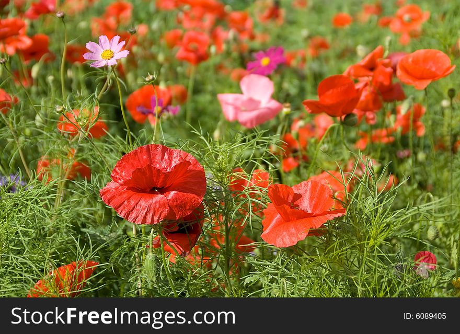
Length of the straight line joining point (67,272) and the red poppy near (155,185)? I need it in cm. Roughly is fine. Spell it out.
Nine centimetres

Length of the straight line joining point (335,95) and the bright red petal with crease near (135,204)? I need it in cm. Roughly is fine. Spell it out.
Twenty-three centimetres

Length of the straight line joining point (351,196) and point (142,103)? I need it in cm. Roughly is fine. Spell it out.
Thirty centimetres

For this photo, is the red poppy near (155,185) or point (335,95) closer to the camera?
The red poppy near (155,185)

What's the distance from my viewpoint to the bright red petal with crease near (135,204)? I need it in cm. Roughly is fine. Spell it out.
Fifty-seven centimetres

